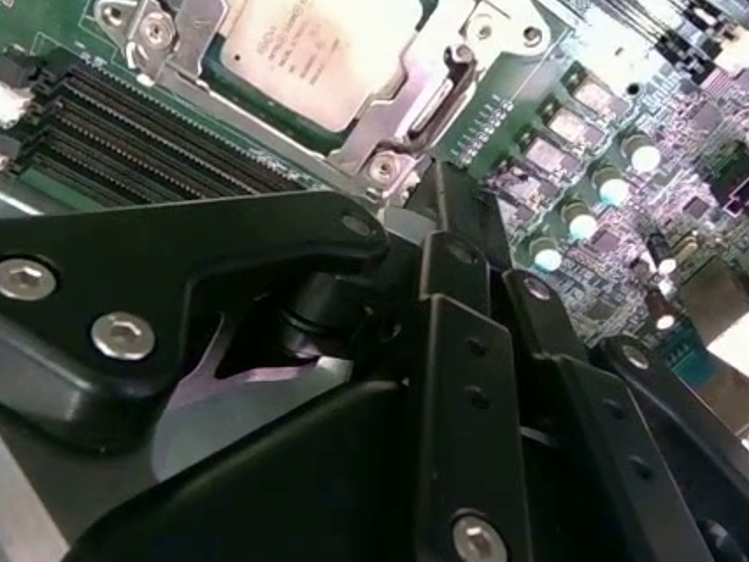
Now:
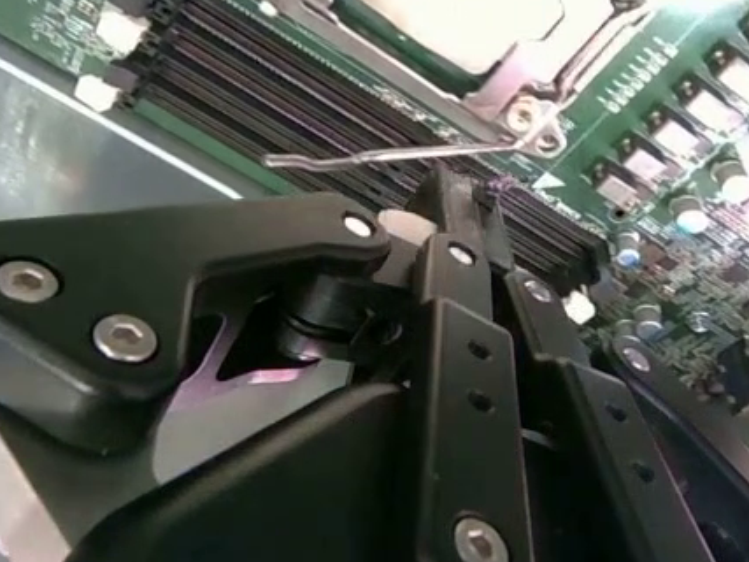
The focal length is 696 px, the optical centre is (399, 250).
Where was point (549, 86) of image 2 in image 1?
[405, 141]
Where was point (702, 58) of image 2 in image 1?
[536, 112]
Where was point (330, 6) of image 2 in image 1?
[201, 75]
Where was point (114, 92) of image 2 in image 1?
[0, 160]
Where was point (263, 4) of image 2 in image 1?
[141, 76]
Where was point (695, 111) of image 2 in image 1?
[537, 159]
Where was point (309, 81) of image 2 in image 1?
[188, 146]
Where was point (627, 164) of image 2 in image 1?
hidden
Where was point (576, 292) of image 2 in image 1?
hidden
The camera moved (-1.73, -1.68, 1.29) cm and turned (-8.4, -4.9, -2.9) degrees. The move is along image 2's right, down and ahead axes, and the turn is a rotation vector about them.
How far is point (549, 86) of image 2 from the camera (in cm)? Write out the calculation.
Same point in image 1: (405, 141)
Lens distortion: small
Without the rotation = (405, 141) rotated by (8.4, 4.9, 2.9) degrees = (474, 34)
Shift in x = 474 - 549 = -75 px
Pixels from centre = 474 - 399 = 75 px
Depth = (focal length · move right - pixels from centre · move ahead) / shift = (696 · (-1.73) - 75 · 1.29) / (-75) = (-1204.08 - 96.75) / (-75) = -1300.83 / (-75) = 17.3 cm
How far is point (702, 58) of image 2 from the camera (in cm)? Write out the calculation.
Same point in image 1: (536, 112)
Lens distortion: small
Without the rotation = (536, 112) rotated by (8.4, 4.9, 2.9) degrees = (616, 7)
Shift in x = 616 - 702 = -86 px
Pixels from centre = 616 - 399 = 217 px
Depth = (focal length · move right - pixels from centre · move ahead) / shift = (696 · (-1.73) - 217 · 1.29) / (-86) = (-1204.08 - 279.93) / (-86) = -1484.01 / (-86) = 17.3 cm
